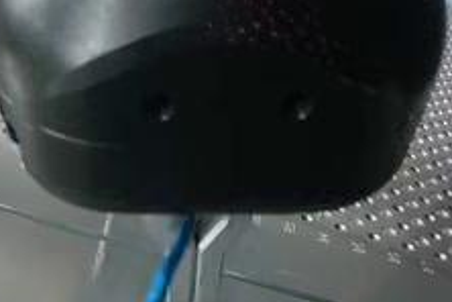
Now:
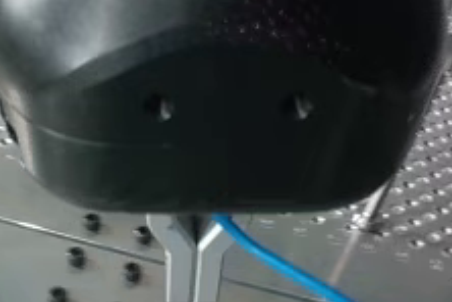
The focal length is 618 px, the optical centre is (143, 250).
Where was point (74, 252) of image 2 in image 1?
out of view
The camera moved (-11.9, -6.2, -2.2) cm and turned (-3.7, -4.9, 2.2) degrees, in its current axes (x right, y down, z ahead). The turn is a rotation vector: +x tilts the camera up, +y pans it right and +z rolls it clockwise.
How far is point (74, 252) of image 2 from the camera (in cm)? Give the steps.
In image 1: out of view, so can't triangulate
Estimated depth ≈ 32.6 cm
